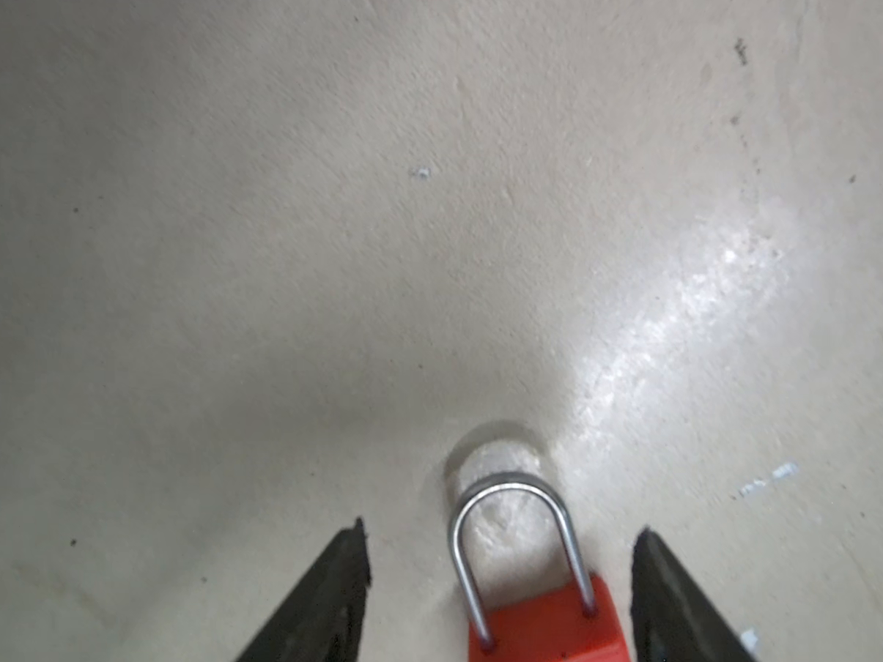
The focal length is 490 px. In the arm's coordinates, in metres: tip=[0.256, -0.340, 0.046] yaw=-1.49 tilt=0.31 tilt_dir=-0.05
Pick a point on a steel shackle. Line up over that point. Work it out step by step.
Steel shackle: at (500, 482)
Where the gripper would land: (490, 471)
Error right in the image ≈ 0.003 m
Error up in the image ≈ -0.002 m
Image right, in the arm's axes = (cos(yaw), sin(yaw)) = (cos(-1.49), sin(-1.49)) = (0.081, -0.997)
Image up, in the arm's axes = (-sin(yaw), cos(yaw)) = (0.997, 0.081)
Move = error right × image right + error up × image up = 0.003 × (0.081, -0.997) + (-0.002) × (0.997, 0.081) = (-0.002, -0.003) m
Goal = tip + move = (0.256, -0.340) + (-0.002, -0.003) = (0.254, -0.343) m
Distance to move = √((-0.002)² + (-0.003)²) = 0.004 m
Lined up already (within 0.02 m)? 0.004 < 0.02, so yes
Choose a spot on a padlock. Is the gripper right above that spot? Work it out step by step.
Padlock: at (549, 655)
Where the gripper would land: (490, 471)
Error right in the image ≈ 0.013 m
Error up in the image ≈ -0.036 m
Image right, in the arm's axes = (cos(yaw), sin(yaw)) = (cos(-1.49), sin(-1.49)) = (0.081, -0.997)
Image up, in the arm's axes = (-sin(yaw), cos(yaw)) = (0.997, 0.081)
Move = error right × image right + error up × image up = 0.013 × (0.081, -0.997) + (-0.036) × (0.997, 0.081) = (-0.035, -0.016) m
Goal = tip + move = (0.256, -0.340) + (-0.035, -0.016) = (0.221, -0.356) m
Distance to move = √((-0.035)² + (-0.016)²) = 0.038 m
Lined up (within 0.02 m)? 0.038 ≥ 0.02, so no
